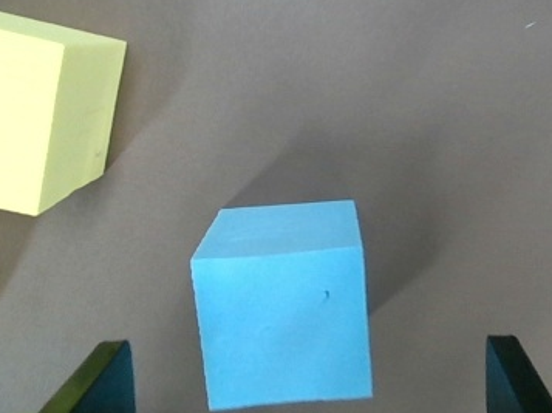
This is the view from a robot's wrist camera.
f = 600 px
Operator: Side offset from my fingertips to the light blue block @ <279, 283>? I need it in centimeters. Use a full sentence.
Robot: With respect to the gripper tips, the lateral displacement of the light blue block @ <279, 283> is 1.4 centimeters to the left.
Operator: Say the depth of the light blue block @ <279, 283>. I need it in centimeters. Use a full sentence.
Robot: The camera sees the light blue block @ <279, 283> at a depth of 21.0 centimeters.
